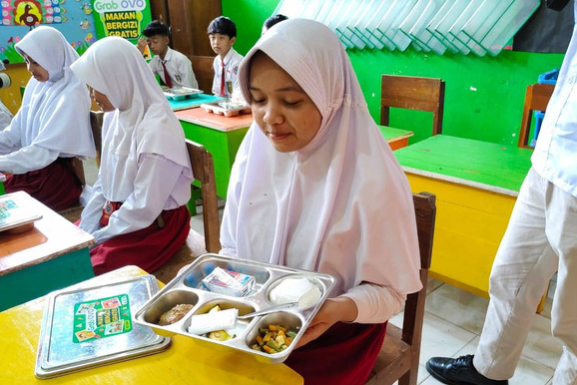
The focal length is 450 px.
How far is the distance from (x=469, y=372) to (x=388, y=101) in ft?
5.34

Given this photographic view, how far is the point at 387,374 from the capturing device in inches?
45.3

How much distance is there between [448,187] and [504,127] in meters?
1.40

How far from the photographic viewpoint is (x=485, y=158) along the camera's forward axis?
217 centimetres

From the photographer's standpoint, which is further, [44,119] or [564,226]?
[44,119]

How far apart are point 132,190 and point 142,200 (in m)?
0.14

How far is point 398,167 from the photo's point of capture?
3.37 feet

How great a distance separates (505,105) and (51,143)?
9.05ft

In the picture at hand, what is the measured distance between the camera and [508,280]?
143 cm

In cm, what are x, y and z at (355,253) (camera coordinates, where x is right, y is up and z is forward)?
(15, -14, 103)

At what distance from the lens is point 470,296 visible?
2.25 metres

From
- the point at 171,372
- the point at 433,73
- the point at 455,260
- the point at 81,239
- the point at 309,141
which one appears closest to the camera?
the point at 171,372

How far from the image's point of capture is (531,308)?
56.3 inches

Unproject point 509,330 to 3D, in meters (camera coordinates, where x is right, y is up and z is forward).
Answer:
(0.73, -0.45, 1.48)

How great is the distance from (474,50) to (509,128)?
1.88 feet

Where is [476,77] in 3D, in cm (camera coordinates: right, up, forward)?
(129, 79, 309)

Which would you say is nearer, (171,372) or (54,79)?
(171,372)

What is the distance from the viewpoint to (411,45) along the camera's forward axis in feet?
11.1

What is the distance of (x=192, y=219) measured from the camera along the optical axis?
3.28 m

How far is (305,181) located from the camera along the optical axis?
3.51 feet

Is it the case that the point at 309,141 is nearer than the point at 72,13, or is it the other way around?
the point at 309,141

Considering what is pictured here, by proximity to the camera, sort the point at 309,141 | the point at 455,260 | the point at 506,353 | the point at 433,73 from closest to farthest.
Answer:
the point at 309,141 < the point at 506,353 < the point at 455,260 < the point at 433,73

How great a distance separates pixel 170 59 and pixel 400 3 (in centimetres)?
237
